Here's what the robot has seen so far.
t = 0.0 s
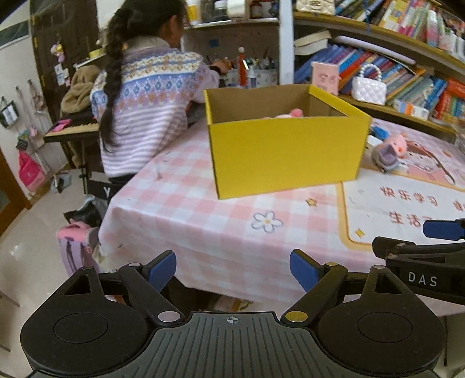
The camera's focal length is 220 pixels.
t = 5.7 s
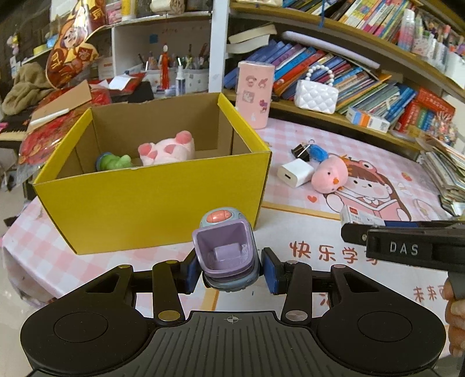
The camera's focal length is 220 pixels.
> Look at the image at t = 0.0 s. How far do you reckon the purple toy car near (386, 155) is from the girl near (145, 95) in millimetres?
Just about 497 millimeters.
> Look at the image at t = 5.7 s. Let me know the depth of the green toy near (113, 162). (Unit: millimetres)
Maybe 294 millimeters.
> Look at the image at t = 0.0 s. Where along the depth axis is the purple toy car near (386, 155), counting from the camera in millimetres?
Approximately 324 millimeters.
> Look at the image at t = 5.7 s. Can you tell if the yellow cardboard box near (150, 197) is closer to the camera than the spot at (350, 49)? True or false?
True
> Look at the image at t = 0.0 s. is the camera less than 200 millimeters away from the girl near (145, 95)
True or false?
False
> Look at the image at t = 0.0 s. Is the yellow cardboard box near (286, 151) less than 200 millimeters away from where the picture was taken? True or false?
False
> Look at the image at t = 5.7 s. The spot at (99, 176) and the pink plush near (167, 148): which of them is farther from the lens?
The pink plush near (167, 148), it's more distant.
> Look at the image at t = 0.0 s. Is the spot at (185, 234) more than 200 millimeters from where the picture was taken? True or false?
True
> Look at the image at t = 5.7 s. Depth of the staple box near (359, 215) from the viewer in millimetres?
199 millimeters from the camera.
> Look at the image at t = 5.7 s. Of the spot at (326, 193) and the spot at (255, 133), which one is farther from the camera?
the spot at (326, 193)
